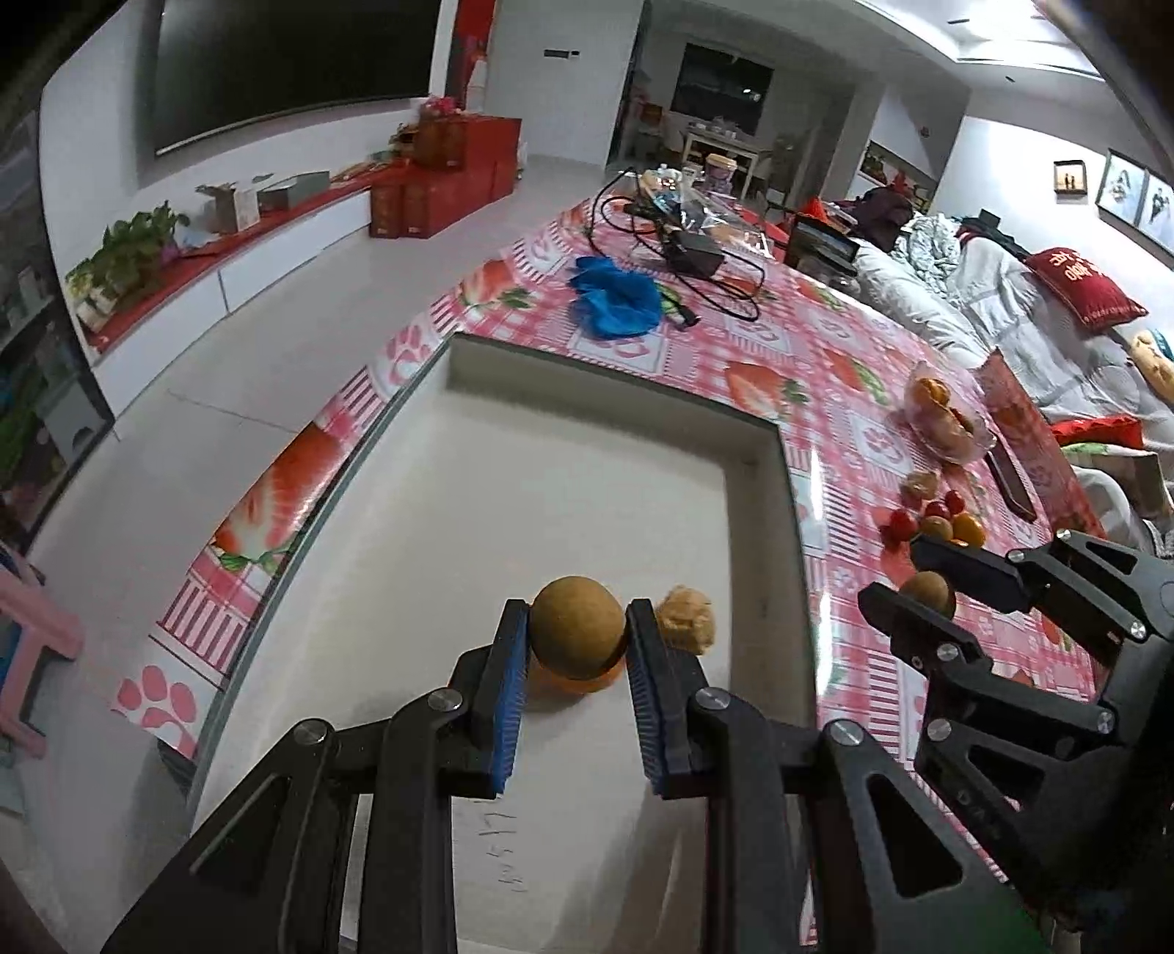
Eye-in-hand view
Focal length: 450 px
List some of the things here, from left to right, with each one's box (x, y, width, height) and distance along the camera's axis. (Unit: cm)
1. white shallow box: [197, 336, 617, 618]; 23.3 cm
2. blue plastic bag: [569, 256, 93, 83]; 37.2 cm
3. beige walnut: [655, 585, 60, 70]; 16.8 cm
4. black power adapter: [663, 230, 62, 49]; 46.0 cm
5. clear plastic container: [905, 362, 90, 104]; 31.5 cm

